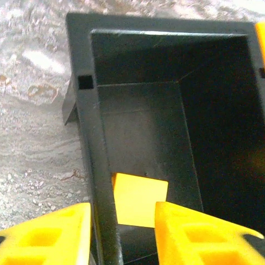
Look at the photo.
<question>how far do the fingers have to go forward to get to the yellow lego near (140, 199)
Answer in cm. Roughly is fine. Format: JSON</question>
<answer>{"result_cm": 4}</answer>
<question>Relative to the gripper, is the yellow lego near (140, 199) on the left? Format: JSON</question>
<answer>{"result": false}</answer>
